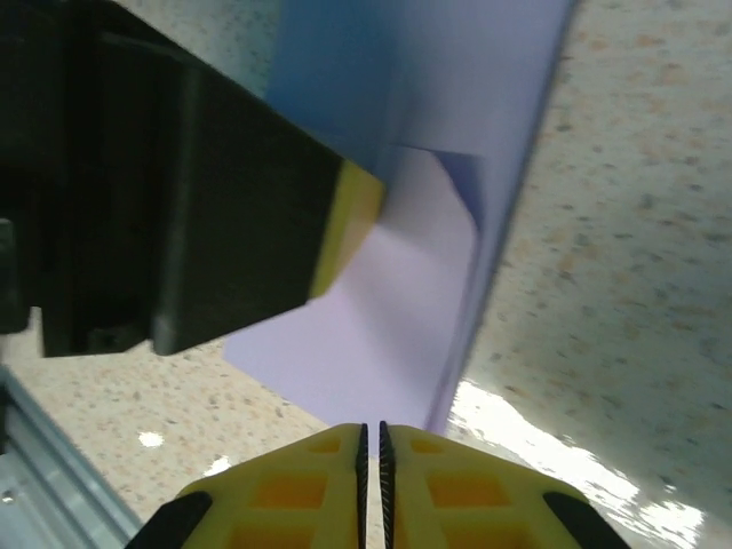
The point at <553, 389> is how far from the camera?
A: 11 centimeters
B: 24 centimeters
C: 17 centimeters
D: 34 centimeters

A

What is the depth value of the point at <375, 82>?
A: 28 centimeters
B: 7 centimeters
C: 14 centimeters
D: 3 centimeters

C

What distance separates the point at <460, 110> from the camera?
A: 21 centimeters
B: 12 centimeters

B

